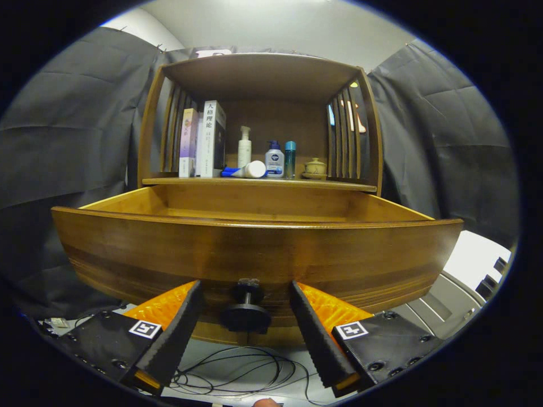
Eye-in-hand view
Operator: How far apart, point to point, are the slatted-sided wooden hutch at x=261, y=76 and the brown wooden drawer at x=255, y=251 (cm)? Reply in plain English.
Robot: Straight-line distance, the slatted-sided wooden hutch at x=261, y=76 to the brown wooden drawer at x=255, y=251: 59 centimeters.
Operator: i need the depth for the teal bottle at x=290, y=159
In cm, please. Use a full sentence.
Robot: The distance between the lens and the teal bottle at x=290, y=159 is 59 centimeters.
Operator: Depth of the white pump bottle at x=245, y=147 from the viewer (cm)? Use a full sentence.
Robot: The white pump bottle at x=245, y=147 sits 57 centimeters from the camera.
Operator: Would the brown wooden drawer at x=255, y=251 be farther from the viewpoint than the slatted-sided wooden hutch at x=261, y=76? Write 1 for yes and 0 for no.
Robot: 0
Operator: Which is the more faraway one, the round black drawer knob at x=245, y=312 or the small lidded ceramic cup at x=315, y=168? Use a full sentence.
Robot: Looking at the round black drawer knob at x=245, y=312 and the small lidded ceramic cup at x=315, y=168, the one further back is the small lidded ceramic cup.
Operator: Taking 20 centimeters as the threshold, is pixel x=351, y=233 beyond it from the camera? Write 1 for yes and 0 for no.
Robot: 0
